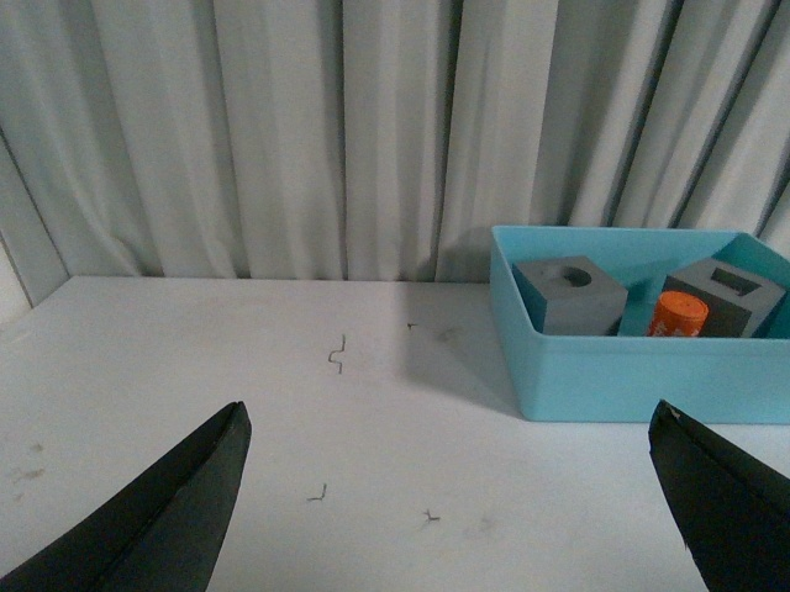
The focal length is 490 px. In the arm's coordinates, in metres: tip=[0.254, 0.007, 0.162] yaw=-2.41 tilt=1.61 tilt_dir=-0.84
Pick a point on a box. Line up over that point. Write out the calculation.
Box: pixel (569, 376)
Spot straight below the gripper: below the image
Error right in the image ≈ 0.150 m
Error up in the image ≈ 0.263 m
Image right, in the arm's axes = (cos(yaw), sin(yaw)) = (cos(-2.41), sin(-2.41)) = (-0.744, -0.668)
Image up, in the arm's axes = (-sin(yaw), cos(yaw)) = (0.668, -0.744)
Move = error right × image right + error up × image up = 0.150 × (-0.744, -0.668) + 0.263 × (0.668, -0.744) = (0.064, -0.296) m
New position = tip + move = (0.254, 0.007) + (0.064, -0.296) = (0.318, -0.289) m
Distance to move = √(0.064² + (-0.296)²) = 0.303 m
Lined up before moving (within 0.02 m)? 0.303 ≥ 0.02, so no
